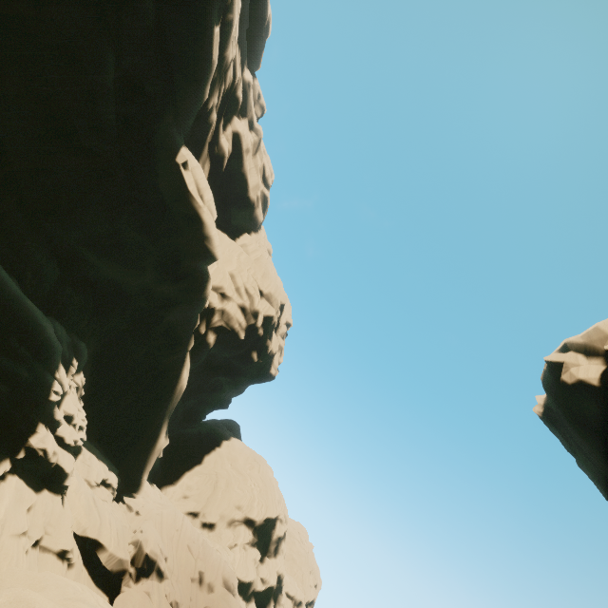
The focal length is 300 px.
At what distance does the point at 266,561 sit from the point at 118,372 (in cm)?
2956

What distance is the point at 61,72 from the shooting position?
1284 centimetres

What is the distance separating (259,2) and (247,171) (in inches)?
1030

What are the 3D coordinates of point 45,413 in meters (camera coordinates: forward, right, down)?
(11.77, -10.03, 4.25)

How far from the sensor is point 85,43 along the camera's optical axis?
504 inches

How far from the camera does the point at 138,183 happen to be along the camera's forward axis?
18406 millimetres

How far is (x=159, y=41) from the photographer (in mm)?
16719

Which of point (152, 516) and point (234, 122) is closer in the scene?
point (152, 516)

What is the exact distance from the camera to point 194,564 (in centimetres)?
2066

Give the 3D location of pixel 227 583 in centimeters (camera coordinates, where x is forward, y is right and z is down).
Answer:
(2316, -583, 2131)

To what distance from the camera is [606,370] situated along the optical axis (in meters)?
12.9

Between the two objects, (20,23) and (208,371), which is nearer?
(20,23)

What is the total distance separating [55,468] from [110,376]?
9.34 m

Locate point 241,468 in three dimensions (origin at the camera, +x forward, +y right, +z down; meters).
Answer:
(36.38, -7.45, 19.72)

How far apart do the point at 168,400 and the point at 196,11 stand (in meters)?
26.9

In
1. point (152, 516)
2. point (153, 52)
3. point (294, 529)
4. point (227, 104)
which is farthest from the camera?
point (294, 529)

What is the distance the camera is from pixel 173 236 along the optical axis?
21.3 metres

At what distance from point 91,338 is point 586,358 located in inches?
1063

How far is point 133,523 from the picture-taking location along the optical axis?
18.4 meters

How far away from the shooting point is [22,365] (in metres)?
11.1

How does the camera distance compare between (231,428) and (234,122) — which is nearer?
(234,122)

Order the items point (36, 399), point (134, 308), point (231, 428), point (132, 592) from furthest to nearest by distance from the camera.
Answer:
1. point (231, 428)
2. point (134, 308)
3. point (132, 592)
4. point (36, 399)

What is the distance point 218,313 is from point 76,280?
46.0ft
